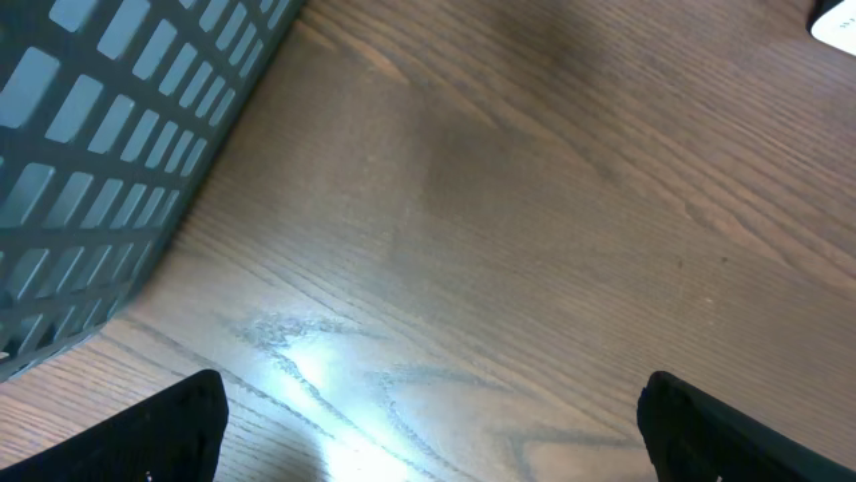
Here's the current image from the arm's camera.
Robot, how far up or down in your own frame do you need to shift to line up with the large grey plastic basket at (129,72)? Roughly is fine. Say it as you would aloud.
fifty-seven millimetres up
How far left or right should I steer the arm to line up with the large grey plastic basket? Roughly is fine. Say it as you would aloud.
one hundred twenty-three millimetres to the left
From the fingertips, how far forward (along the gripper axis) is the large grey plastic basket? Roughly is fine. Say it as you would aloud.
one hundred eighteen millimetres
